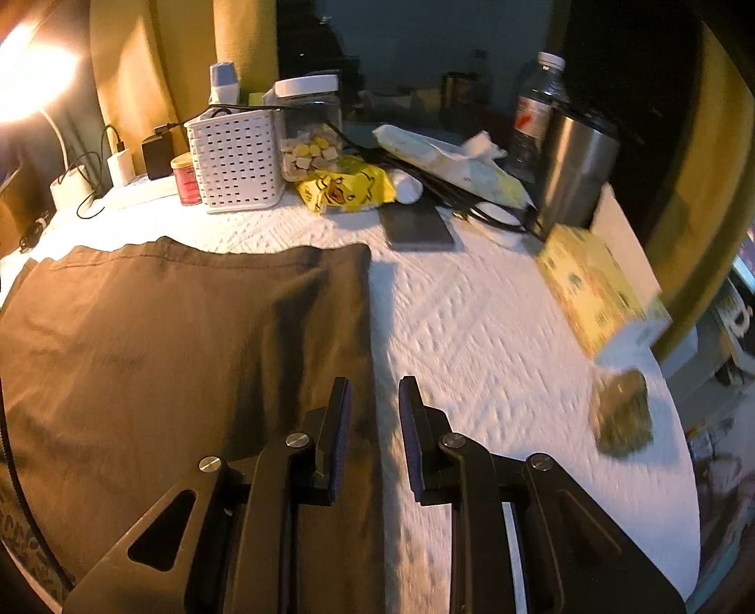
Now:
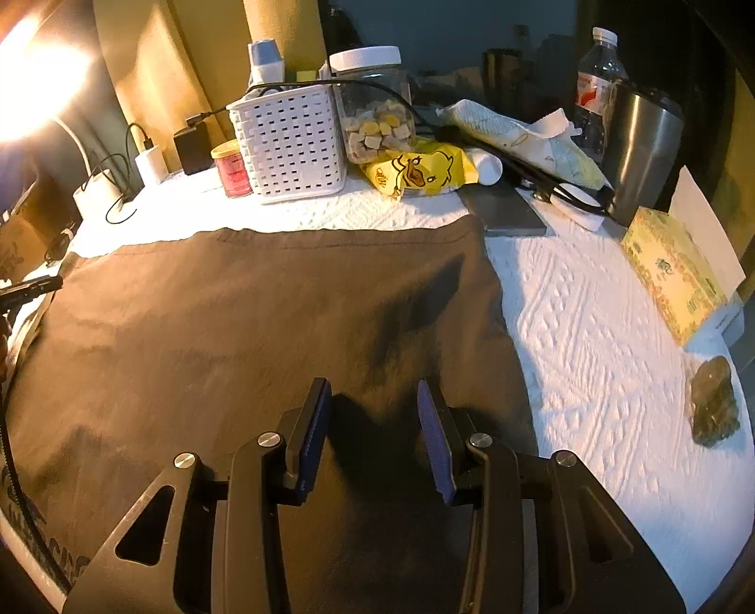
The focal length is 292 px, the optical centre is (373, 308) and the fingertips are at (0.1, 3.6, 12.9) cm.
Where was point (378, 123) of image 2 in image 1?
[309, 145]
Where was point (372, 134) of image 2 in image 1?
[303, 156]
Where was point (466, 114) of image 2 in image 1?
[387, 138]
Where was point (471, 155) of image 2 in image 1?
[392, 176]
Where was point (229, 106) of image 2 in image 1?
[186, 124]
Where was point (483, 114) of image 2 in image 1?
[402, 137]
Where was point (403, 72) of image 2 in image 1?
[339, 99]
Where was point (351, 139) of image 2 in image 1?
[285, 159]
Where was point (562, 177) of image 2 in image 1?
[483, 196]
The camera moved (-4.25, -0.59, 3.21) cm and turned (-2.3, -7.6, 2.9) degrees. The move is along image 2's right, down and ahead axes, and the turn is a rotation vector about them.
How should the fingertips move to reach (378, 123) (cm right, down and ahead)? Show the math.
In image 1: (309, 145)
Lens distortion: too large to triangulate
Depth by eye ~ 22.2 cm
Right of the camera ~ 0.5 cm
Down from the camera ~ -16.5 cm
Offset = (right, down, depth) - fingertips = (0.5, -16.5, 22.2) - (0.1, 3.6, 12.9) = (0.4, -20.1, 9.3) cm
Between the fingers? no
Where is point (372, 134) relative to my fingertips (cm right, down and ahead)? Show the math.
In image 1: (303, 156)
Lens distortion: too large to triangulate
Depth by eye ~ 22.8 cm
Right of the camera ~ -0.1 cm
Down from the camera ~ -15.5 cm
Offset = (right, down, depth) - fingertips = (-0.1, -15.5, 22.8) - (0.1, 3.6, 12.9) = (-0.2, -19.1, 9.9) cm
Between the fingers? no
